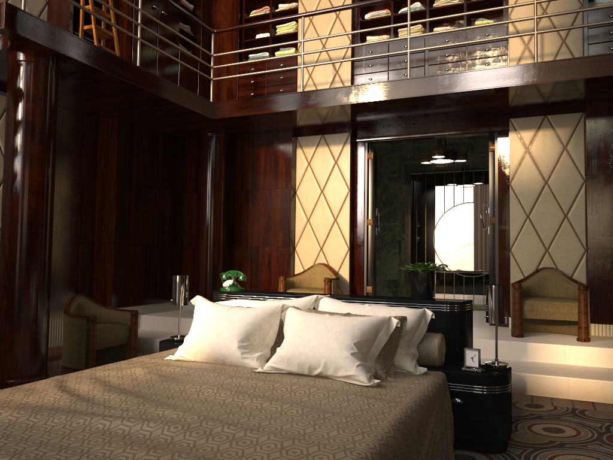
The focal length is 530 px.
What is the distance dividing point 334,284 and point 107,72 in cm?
258

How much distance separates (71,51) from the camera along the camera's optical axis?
359cm

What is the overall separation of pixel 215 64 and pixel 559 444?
16.8 ft

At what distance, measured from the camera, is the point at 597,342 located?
3932 millimetres

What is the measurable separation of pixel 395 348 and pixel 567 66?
2773mm

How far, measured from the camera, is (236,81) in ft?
19.6

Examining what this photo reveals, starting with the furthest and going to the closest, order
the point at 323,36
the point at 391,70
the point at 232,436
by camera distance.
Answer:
the point at 391,70, the point at 323,36, the point at 232,436

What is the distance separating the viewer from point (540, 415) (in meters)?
3.00

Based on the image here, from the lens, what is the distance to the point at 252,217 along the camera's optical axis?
564 centimetres

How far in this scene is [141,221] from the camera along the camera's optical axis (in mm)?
5371

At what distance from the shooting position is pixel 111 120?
16.8 feet

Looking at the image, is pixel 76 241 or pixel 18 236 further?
pixel 76 241

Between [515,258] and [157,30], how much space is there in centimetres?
408

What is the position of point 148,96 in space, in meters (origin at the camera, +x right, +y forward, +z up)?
(-1.32, 4.44, 1.11)

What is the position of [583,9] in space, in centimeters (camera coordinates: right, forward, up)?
(204, 391, 163)

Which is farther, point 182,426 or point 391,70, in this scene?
point 391,70

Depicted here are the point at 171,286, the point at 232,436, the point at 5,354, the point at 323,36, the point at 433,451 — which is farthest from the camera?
the point at 171,286

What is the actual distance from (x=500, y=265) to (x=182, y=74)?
3.78 meters

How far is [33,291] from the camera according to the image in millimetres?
3425

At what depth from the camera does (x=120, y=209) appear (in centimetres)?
509

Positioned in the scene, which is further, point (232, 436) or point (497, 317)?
point (497, 317)

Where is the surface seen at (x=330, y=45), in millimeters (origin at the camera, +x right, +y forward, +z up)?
(244, 5486, 1902)

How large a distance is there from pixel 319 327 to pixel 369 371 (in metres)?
0.27
